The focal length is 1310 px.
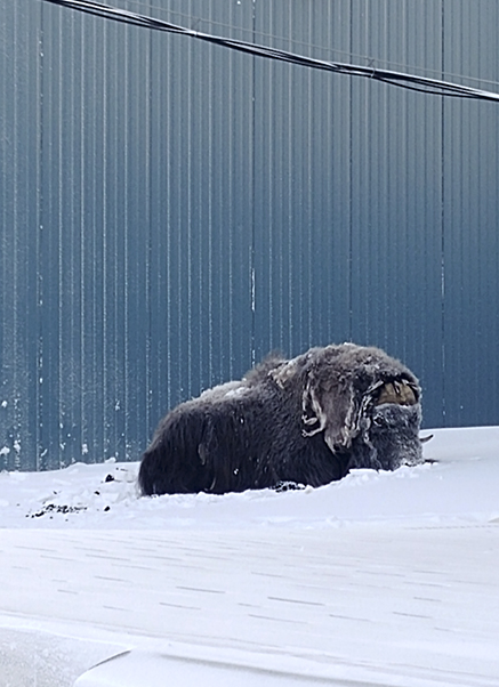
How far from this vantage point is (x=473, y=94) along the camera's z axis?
10005mm

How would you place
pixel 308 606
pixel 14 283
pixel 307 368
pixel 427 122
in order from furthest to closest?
pixel 427 122, pixel 14 283, pixel 307 368, pixel 308 606

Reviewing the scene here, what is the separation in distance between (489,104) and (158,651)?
536 inches

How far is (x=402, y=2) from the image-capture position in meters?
13.7

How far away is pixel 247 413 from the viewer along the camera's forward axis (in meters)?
8.63

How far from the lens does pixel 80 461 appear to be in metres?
11.5

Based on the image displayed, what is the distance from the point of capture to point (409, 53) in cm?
1372

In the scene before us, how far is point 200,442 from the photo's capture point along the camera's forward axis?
28.6 ft

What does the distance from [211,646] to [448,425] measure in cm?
1269

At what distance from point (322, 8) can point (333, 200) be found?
1895 mm

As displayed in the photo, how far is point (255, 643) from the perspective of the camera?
1.55 meters

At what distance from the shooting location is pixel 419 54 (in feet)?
45.3

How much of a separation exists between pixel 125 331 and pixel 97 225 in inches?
38.4

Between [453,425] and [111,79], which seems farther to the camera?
[453,425]

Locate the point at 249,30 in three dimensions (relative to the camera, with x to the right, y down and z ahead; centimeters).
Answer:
(0, -298, 1247)

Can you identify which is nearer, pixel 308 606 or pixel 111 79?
pixel 308 606

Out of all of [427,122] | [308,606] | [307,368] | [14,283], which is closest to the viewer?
[308,606]

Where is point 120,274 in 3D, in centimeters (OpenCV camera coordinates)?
(-116, -62, 1175)

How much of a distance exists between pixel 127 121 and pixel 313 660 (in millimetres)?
10731

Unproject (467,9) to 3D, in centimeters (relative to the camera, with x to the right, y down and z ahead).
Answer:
(236, -362, 1419)

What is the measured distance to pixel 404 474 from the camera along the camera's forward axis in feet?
27.3

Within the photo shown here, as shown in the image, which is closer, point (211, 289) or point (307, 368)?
point (307, 368)

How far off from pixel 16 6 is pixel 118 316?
9.19 ft
